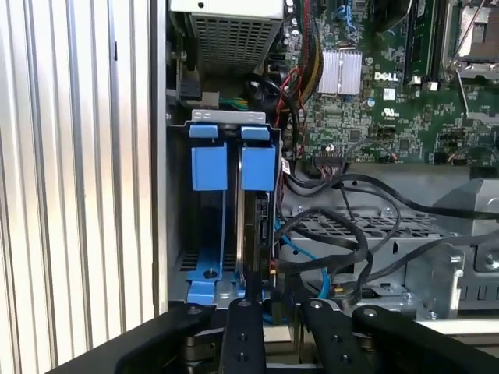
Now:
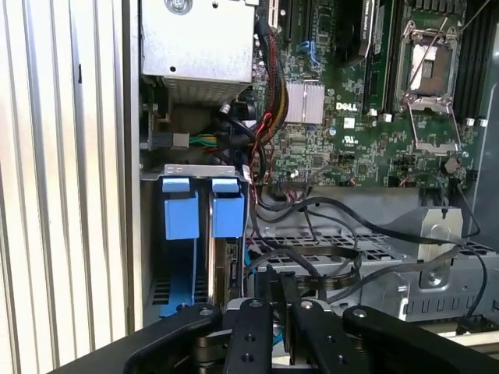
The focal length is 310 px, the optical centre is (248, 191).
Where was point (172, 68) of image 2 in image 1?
[200, 4]
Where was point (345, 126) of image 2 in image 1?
[385, 98]
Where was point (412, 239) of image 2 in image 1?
[465, 215]
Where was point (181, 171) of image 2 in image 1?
[209, 117]
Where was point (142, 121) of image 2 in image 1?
[169, 70]
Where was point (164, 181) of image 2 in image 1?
[192, 126]
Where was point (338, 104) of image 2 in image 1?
[377, 74]
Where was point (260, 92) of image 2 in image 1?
[293, 62]
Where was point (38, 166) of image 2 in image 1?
[75, 139]
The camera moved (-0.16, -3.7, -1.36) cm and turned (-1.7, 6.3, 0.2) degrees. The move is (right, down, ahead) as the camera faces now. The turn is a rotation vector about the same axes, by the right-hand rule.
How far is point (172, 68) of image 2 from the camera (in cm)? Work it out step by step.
In image 1: (200, 4)
Lens distortion: small
Without the rotation = (200, 4) rotated by (1.7, -6.3, -0.2) degrees = (162, -13)
Shift in y = -13 − 68 = -81 px
Pixels from centre = -13 − 191 = -204 px
Depth = (focal length × move down − pixels from centre × move ahead) ÷ shift = (310 × (-3.7) − (-204) × (-1.36)) ÷ (-81) = (-1147 − 277.44) ÷ (-81) = -1424.44 ÷ (-81) = 17.6 cm
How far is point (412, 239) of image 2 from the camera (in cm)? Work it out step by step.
In image 1: (465, 215)
Lens distortion: small
Without the rotation = (465, 215) rotated by (1.7, -6.3, -0.2) degrees = (417, 204)
Shift in y = 204 − 239 = -35 px
Pixels from centre = 204 − 191 = 13 px
Depth = (focal length × move down − pixels from centre × move ahead) ÷ shift = (310 × (-3.7) − 13 × (-1.36)) ÷ (-35) = (-1147 − (-17.68)) ÷ (-35) = -1129.32 ÷ (-35) = 32.3 cm
